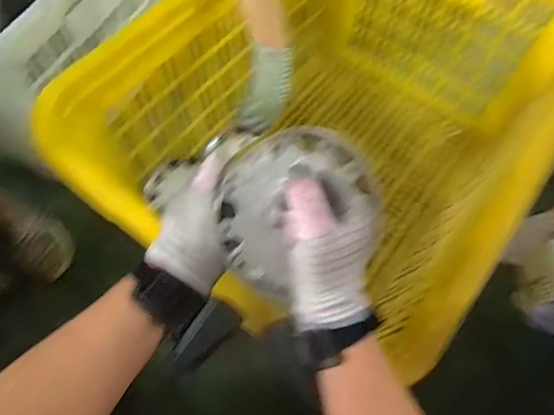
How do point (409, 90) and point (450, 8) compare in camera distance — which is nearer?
point (450, 8)

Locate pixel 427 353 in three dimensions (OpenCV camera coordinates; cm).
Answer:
(15.8, 15.3, 45.1)

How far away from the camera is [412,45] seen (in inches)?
40.64

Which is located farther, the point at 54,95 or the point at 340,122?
the point at 340,122

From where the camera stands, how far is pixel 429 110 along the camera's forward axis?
1090 mm

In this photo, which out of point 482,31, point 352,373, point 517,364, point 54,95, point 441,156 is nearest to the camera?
point 352,373

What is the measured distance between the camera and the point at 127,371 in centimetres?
34.7

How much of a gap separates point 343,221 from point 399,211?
0.693 metres

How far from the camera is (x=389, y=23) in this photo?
1.028 metres

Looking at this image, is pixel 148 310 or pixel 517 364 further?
pixel 517 364

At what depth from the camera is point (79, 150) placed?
0.648 metres

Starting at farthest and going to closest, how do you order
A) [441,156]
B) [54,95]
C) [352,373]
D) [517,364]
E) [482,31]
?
[441,156] > [482,31] > [517,364] > [54,95] > [352,373]

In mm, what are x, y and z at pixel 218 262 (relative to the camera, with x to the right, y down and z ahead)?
(-54, 50, 389)

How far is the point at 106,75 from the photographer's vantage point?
2.042 feet

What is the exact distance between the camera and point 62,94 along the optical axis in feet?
1.905

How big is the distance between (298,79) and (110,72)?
590mm

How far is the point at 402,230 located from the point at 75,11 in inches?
29.92

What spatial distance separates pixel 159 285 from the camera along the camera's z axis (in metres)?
0.349

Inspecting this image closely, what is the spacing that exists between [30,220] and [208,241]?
0.656 m

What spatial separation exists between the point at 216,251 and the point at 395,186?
0.713 meters

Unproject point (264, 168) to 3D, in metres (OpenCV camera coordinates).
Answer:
(-0.011, -0.036, 0.388)

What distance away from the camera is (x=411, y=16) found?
98.1 cm
